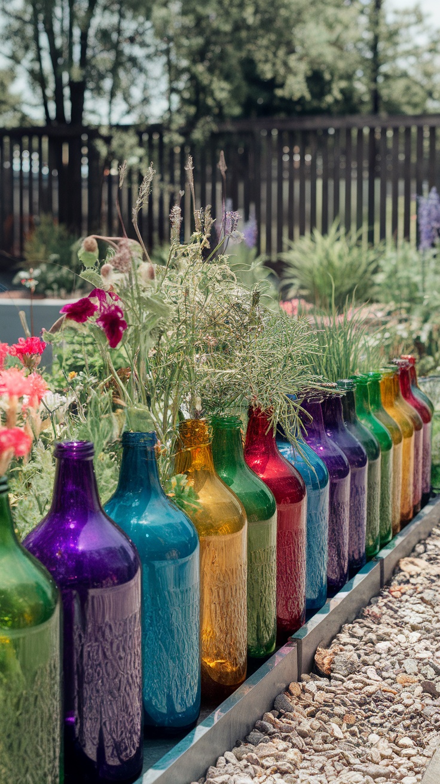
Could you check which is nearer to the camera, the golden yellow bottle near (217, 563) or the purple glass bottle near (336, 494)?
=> golden yellow bottle
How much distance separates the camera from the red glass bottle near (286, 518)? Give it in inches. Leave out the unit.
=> 61.0
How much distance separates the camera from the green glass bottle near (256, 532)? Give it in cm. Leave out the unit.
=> 146.4
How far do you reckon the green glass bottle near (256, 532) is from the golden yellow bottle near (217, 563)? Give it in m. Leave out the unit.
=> 0.099
